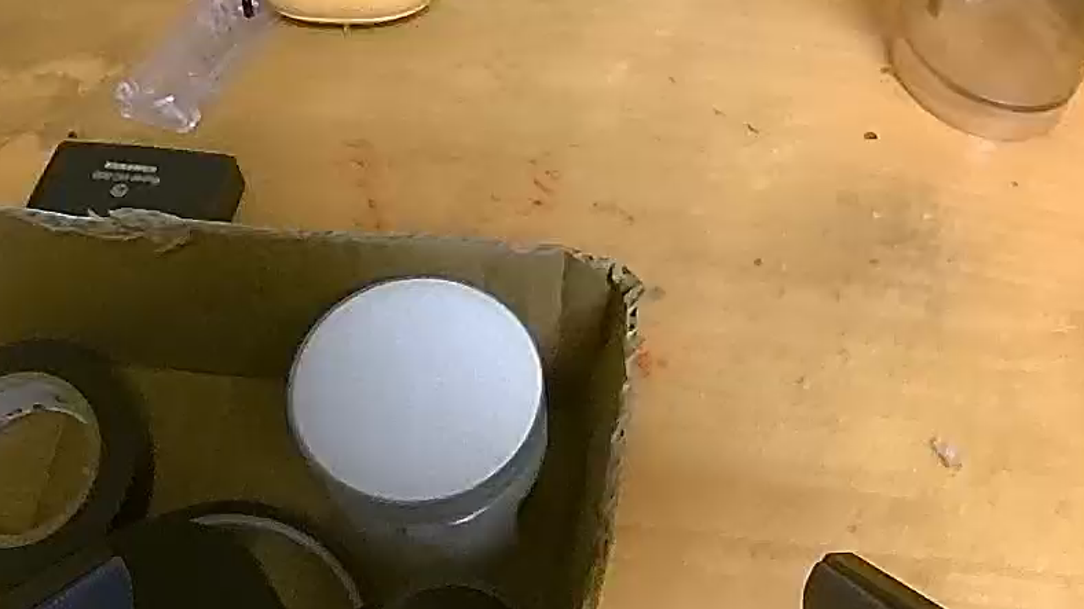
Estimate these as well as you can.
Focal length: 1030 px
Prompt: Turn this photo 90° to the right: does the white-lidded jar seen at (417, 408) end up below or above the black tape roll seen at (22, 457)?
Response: below

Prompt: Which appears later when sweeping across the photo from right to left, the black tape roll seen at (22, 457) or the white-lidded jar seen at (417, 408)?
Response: the black tape roll

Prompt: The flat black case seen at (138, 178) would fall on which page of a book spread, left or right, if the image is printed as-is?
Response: left

